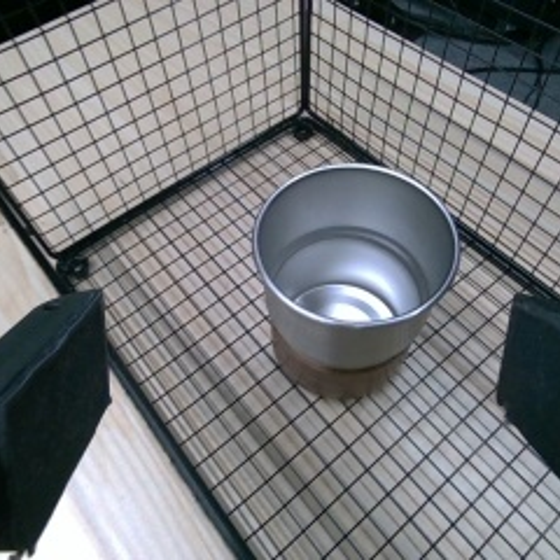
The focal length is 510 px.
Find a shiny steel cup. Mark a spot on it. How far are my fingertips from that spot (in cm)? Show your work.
Where the fingertips would meet: pixel (293, 309), depth ≈ 11.2 cm
Shiny steel cup: pixel (355, 232), depth ≈ 24.5 cm
Ahead = object depth − fingertip depth = 24.5 − 11.2 = 13.3 cm
Right of the fingertips ≈ 4.1 cm
Down from the fingertips ≈ -2.9 cm
Straight-line distance = √(ahead² + right² + down²) = √(13.3² + 4.1² + (-2.9)²) = 14.2 cm
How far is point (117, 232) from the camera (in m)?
0.32
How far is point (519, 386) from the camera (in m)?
0.09
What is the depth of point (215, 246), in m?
0.31
